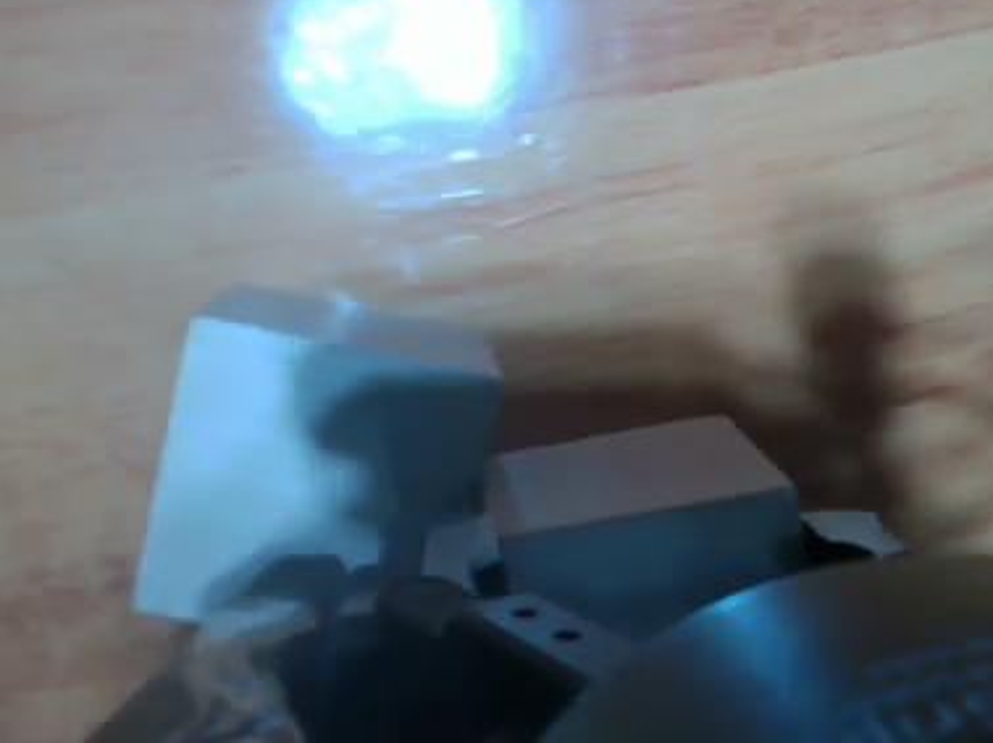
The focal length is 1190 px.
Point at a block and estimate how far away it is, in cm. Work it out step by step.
Position in the image: (692, 531)
Opposite edges: (506, 558), (796, 505)
Span in pixels = sqrt((796 - 506)^2 + (558 - 505)^2) = 295 px
True span: about 4.2 cm
Distance = focal length * true span / span in pixels = 1190 * 4.2 / 295 = 16.9 cm
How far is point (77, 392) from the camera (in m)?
0.281
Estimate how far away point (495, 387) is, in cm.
21.0
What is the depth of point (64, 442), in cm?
28.1
